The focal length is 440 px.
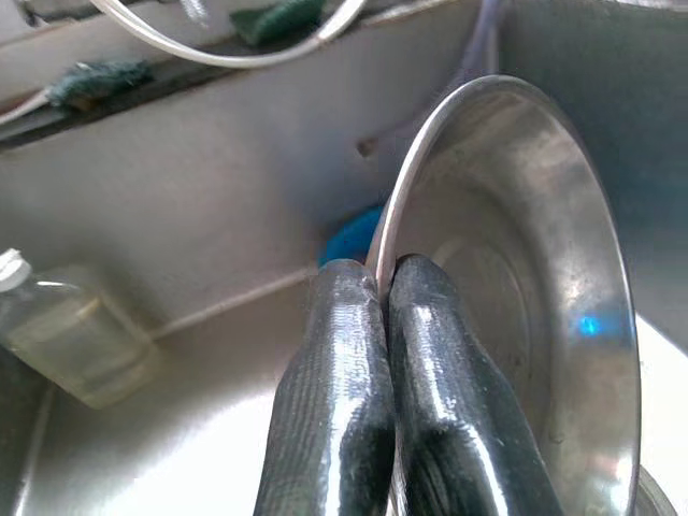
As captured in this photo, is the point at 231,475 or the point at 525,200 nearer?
the point at 525,200

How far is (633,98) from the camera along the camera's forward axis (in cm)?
25.7

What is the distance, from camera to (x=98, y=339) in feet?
1.159

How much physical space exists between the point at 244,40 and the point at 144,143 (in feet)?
0.365

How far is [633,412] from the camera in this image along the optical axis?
0.183m

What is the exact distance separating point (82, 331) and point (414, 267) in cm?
34.7

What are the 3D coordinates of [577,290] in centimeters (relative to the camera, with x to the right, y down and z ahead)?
(10.8, 1.6, 19.8)

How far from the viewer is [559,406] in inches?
7.51

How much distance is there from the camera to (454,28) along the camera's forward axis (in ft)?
1.138

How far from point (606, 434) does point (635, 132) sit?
18.9 cm

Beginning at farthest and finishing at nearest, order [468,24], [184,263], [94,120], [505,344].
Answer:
[184,263] → [468,24] → [94,120] → [505,344]

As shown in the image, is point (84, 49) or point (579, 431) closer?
point (579, 431)

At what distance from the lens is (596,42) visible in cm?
26.8

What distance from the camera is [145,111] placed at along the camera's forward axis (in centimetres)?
31.5

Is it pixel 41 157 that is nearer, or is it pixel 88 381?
pixel 41 157

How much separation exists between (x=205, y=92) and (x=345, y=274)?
0.291 metres

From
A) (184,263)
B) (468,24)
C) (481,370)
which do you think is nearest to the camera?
(481,370)

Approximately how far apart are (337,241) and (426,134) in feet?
0.967

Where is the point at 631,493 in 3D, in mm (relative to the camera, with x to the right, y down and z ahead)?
(113, 94, 168)

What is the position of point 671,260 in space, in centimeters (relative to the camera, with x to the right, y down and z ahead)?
(21.3, 0.2, 27.6)

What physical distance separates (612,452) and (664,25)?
8.64 inches

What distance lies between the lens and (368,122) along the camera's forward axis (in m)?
0.372

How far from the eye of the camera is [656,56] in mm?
235
